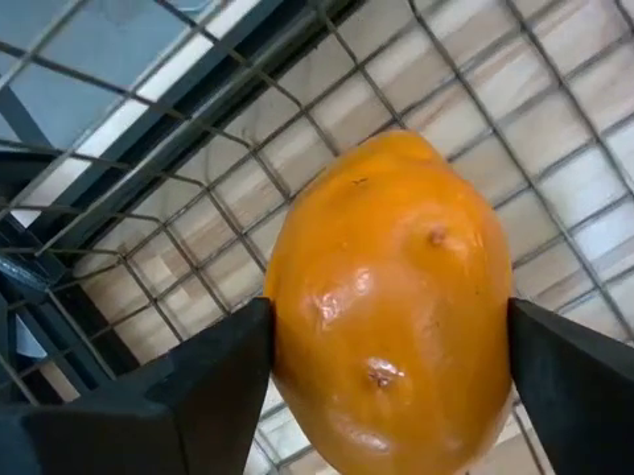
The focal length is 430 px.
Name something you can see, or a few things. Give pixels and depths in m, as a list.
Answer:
- orange fruit (386,304): 0.086 m

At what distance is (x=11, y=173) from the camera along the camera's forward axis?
0.669ft

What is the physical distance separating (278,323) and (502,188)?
0.368 feet

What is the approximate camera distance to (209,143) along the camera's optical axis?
190mm

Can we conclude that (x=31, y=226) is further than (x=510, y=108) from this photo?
Yes

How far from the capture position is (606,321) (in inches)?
6.30

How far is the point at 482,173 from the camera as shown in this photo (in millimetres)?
164

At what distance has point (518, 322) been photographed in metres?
0.092

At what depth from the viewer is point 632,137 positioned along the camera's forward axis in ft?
0.484

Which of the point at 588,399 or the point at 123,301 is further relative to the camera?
the point at 123,301

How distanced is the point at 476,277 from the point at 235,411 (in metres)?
0.055

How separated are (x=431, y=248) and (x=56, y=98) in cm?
20.4

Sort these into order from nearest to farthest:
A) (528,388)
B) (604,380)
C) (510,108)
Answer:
(604,380) → (528,388) → (510,108)

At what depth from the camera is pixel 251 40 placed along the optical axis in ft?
0.530

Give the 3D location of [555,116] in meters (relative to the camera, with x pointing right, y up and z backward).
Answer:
(0.090, 0.045, -0.153)

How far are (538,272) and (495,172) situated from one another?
4.4 centimetres

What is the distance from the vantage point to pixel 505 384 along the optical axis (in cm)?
9.3

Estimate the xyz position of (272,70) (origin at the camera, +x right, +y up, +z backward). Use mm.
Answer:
(-17, 67, -173)
